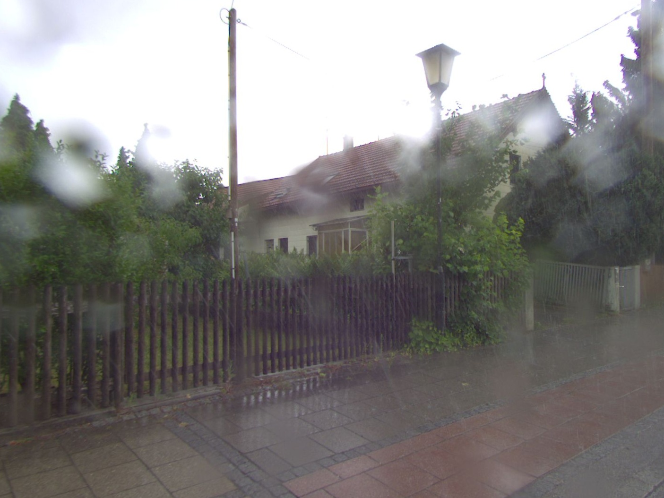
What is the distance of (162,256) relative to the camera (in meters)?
7.87

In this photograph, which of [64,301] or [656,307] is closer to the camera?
[64,301]

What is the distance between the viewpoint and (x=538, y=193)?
12664 mm

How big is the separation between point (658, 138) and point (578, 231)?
733cm

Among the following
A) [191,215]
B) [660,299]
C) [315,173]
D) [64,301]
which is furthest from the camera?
[315,173]

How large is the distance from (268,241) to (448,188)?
740 inches

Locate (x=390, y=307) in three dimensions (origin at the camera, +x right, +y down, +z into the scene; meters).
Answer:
(0.90, 0.86, 7.24)

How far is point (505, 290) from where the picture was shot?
314 inches

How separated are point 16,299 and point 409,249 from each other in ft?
17.7

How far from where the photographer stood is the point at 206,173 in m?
12.2

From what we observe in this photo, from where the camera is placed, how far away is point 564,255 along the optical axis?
42.6ft

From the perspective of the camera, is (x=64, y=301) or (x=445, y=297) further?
(x=445, y=297)

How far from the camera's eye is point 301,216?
74.9 ft

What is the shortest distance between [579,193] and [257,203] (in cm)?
1697

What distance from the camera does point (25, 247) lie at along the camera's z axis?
350 centimetres

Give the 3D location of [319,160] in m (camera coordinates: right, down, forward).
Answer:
(-0.71, -4.92, 27.27)

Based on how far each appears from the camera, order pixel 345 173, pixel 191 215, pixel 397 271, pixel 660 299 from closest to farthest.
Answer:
pixel 397 271 < pixel 191 215 < pixel 660 299 < pixel 345 173

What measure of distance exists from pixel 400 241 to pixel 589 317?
5.73m

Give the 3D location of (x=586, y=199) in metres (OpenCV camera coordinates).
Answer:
(6.31, -1.19, 11.86)

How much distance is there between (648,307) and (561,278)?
241 centimetres

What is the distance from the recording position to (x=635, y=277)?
38.7ft

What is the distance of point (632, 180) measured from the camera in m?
11.6

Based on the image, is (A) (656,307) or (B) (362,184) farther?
(B) (362,184)
